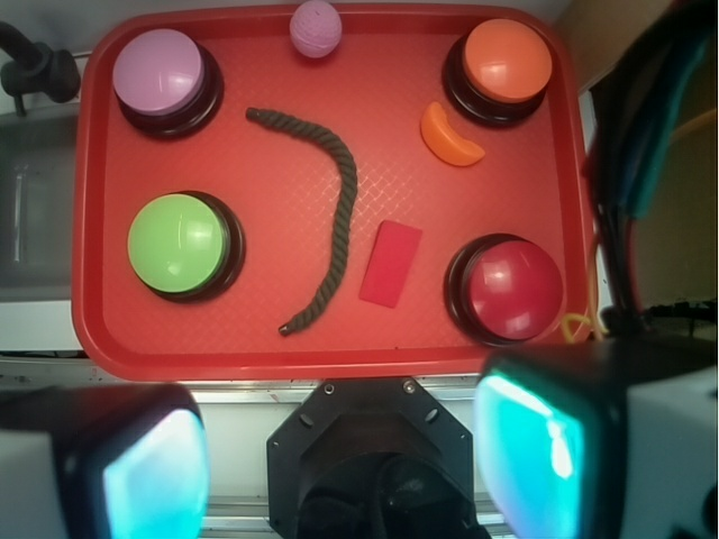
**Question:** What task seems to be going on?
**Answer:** The robot seems to be set up to press buttons or handle small objects on a tray.

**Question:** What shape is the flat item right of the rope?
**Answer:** It is a rectangular block.

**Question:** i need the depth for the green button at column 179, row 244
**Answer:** It's 25.0 centimeters away.

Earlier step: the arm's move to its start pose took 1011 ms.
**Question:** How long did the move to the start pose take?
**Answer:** 1011 ms

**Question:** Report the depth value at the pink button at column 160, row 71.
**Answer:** 26.4 centimeters.

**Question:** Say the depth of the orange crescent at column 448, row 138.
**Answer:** About 28.5 centimeters.

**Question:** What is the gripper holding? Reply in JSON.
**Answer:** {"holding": null}

